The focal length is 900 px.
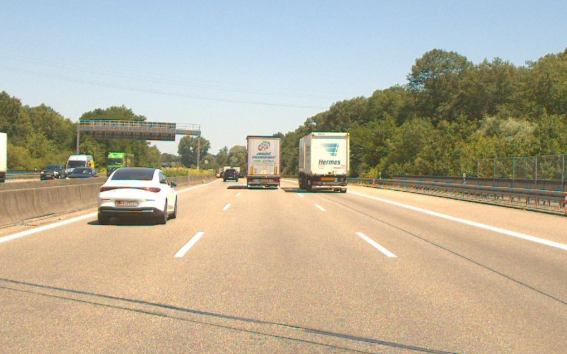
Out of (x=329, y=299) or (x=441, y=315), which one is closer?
(x=441, y=315)

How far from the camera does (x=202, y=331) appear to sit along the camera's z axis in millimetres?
8947

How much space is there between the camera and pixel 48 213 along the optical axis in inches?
1052

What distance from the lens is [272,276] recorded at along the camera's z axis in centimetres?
1356

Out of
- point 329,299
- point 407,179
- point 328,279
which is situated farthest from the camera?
point 407,179

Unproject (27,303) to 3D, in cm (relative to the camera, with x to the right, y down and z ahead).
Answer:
(-303, 142, 1067)

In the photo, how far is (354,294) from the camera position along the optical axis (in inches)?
457

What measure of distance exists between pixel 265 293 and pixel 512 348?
4204mm

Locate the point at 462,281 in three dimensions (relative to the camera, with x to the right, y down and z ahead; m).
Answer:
(2.57, 1.43, 12.96)

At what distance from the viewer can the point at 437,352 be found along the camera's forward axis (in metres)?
7.90

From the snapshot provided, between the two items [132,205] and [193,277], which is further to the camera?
[132,205]

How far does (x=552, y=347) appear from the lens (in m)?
8.12

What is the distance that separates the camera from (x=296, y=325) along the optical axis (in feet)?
30.4

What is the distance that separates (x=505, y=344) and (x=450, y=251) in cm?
966

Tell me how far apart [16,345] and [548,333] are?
5037 mm

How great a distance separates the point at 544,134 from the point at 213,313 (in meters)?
59.2

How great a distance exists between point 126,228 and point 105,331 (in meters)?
15.5

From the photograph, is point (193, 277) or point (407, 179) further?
point (407, 179)

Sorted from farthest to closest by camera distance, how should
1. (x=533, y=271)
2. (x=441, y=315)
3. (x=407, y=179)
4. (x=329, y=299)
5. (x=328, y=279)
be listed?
(x=407, y=179) → (x=533, y=271) → (x=328, y=279) → (x=329, y=299) → (x=441, y=315)

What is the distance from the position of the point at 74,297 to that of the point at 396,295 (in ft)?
13.4

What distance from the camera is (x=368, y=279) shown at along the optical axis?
13195 millimetres

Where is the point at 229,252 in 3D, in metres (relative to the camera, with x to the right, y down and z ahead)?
(-1.04, 1.40, 17.60)

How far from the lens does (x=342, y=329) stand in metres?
8.99
